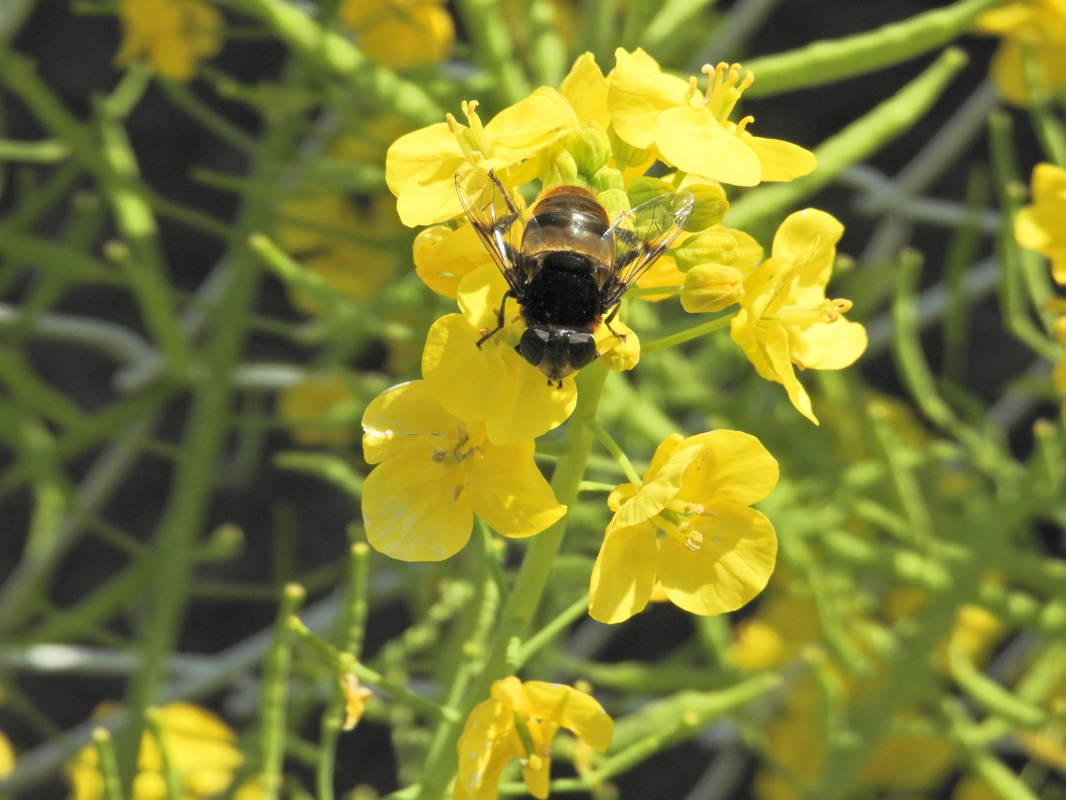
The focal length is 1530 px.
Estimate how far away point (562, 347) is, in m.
0.098
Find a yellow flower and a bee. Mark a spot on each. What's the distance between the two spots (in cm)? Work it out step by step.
Yellow flower: at (797, 308), depth ≈ 10.4 cm
Bee: at (566, 261), depth ≈ 10.5 cm
Offset in the image plane ≈ 1.6 cm
Depth offset = 10.5 - 10.4 = 0.1 cm
Straight-line distance = sqrt(offset in the image plane^2 + depth offset^2) = sqrt(1.6^2 + 0.1^2) = 1.6 cm
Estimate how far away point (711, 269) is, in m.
0.098
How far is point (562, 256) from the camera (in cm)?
10.5
